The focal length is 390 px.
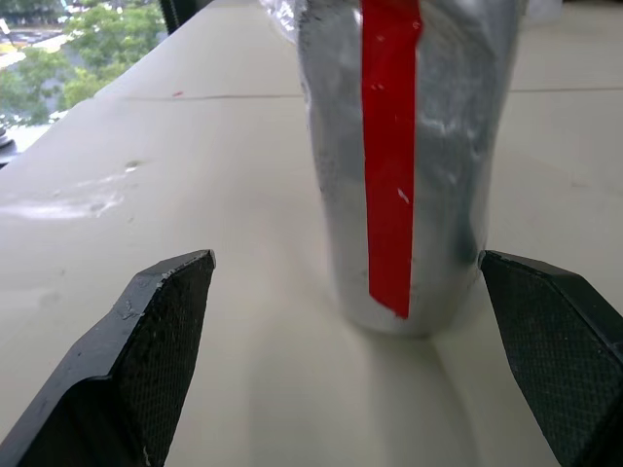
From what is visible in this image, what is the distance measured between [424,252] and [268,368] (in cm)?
5.6

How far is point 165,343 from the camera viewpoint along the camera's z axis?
0.070 meters

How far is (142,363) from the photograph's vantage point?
0.206ft

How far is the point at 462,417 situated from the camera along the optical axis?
3.80 inches

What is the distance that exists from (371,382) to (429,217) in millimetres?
49

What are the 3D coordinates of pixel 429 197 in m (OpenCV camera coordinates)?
(0.026, -0.008, 0.084)

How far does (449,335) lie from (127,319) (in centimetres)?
8.9

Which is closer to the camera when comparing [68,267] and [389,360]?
[389,360]

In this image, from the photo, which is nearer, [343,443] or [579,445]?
[579,445]

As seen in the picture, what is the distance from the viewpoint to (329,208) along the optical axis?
9.7 centimetres

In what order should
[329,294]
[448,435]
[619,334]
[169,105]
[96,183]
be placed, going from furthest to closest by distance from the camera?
1. [169,105]
2. [96,183]
3. [329,294]
4. [448,435]
5. [619,334]

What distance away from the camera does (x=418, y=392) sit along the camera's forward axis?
10.2 centimetres

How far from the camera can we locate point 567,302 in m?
0.067

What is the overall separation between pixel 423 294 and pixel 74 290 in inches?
5.04

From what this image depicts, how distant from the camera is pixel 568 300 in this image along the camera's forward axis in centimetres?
6.7

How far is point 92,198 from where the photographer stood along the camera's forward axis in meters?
0.197

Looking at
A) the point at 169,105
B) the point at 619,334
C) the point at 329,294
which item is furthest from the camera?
the point at 169,105

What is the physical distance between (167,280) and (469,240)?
0.072 meters

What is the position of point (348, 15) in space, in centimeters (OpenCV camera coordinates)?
(0.7, -3.9, 6.9)

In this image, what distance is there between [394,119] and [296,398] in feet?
0.249

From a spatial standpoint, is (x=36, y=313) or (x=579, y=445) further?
(x=36, y=313)

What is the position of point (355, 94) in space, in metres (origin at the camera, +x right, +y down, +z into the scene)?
(0.009, -0.027, 0.074)

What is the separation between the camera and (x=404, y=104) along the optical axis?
71 millimetres
